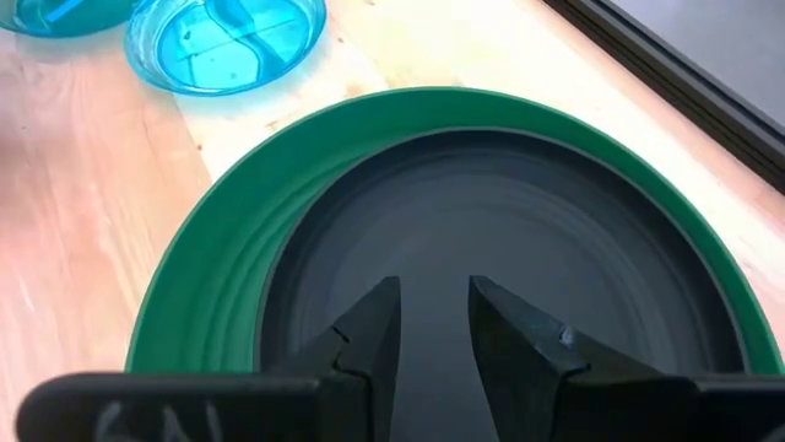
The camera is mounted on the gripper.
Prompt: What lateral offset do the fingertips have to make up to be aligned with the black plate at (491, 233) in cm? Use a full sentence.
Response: Relative to the jaws, the side-to-side position of the black plate at (491, 233) is 3.6 cm right.

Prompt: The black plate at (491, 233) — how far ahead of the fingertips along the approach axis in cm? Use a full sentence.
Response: The black plate at (491, 233) lies ahead of the gripper tips, along the gripper axis, by 8.0 cm.

